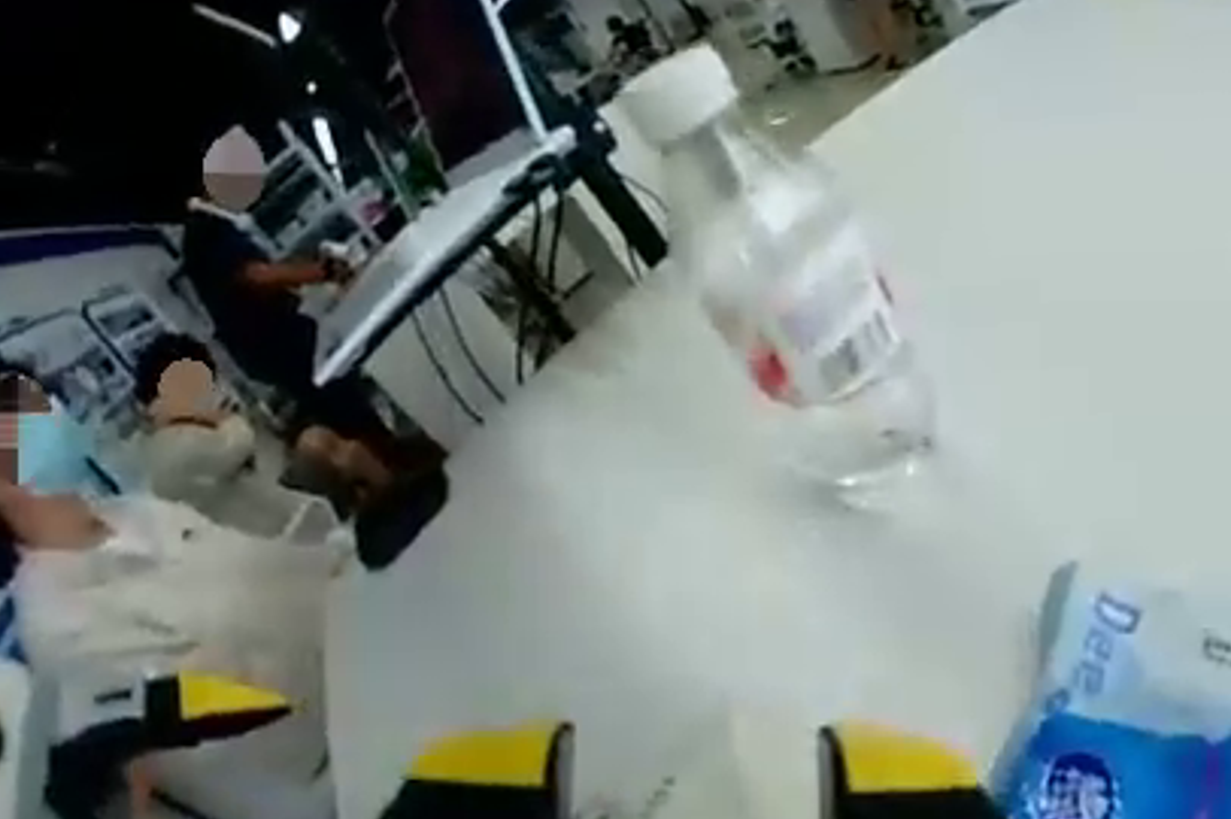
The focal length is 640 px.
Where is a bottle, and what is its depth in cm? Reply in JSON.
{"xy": [771, 244], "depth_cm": 17.3}
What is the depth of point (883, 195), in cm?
42.6
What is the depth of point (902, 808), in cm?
7.8
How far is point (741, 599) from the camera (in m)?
0.25
